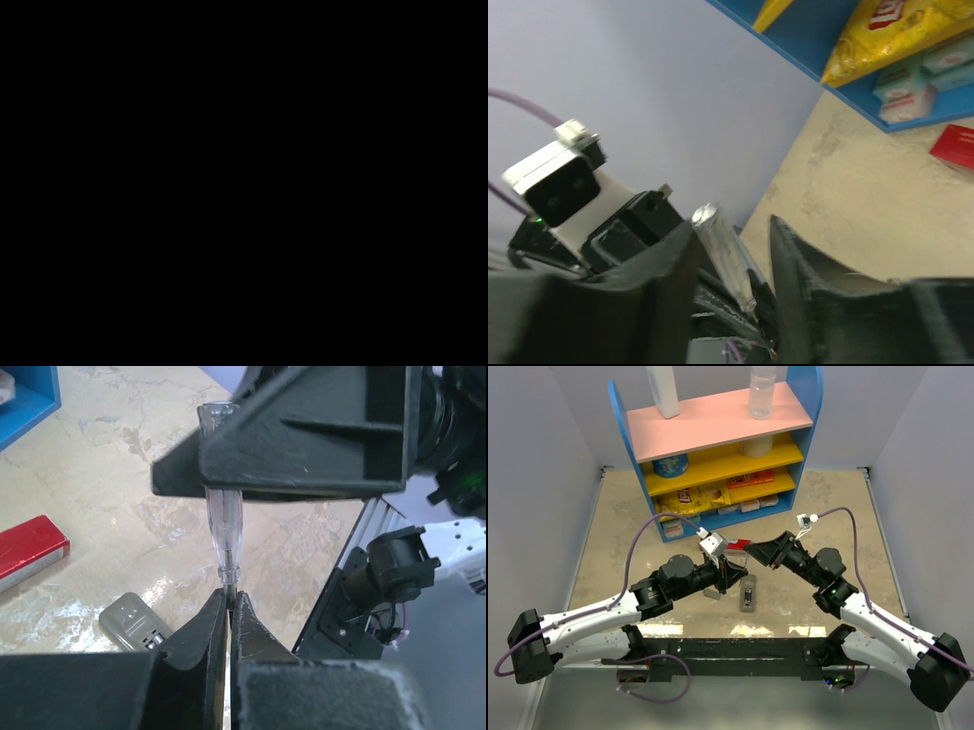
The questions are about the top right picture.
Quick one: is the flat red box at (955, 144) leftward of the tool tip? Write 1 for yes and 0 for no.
0
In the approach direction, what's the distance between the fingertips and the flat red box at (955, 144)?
Roughly 157 millimetres.
